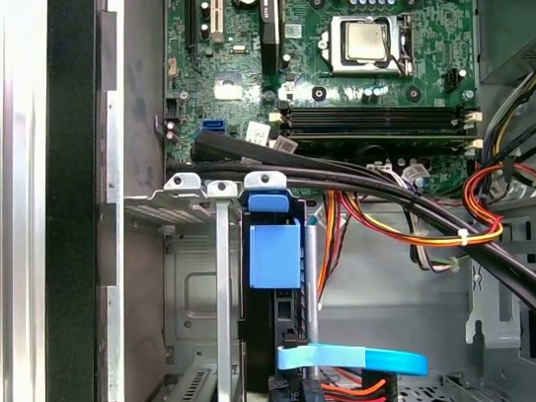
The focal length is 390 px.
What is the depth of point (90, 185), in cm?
14.3
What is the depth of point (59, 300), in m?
0.142
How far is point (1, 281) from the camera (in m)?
0.315
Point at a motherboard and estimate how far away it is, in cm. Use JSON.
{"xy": [363, 81], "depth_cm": 30.4}
